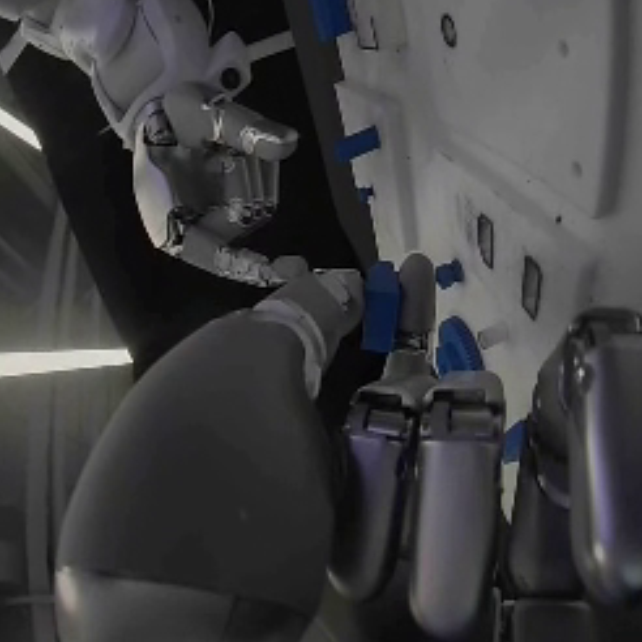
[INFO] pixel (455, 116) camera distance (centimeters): 15.9
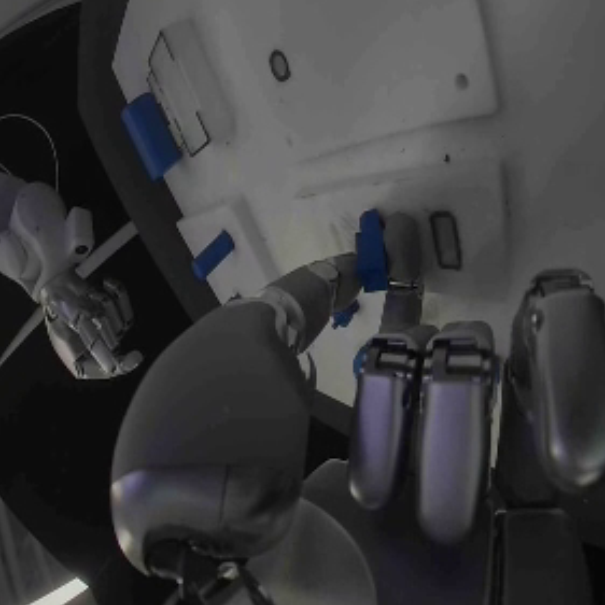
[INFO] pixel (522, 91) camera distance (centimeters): 6.8
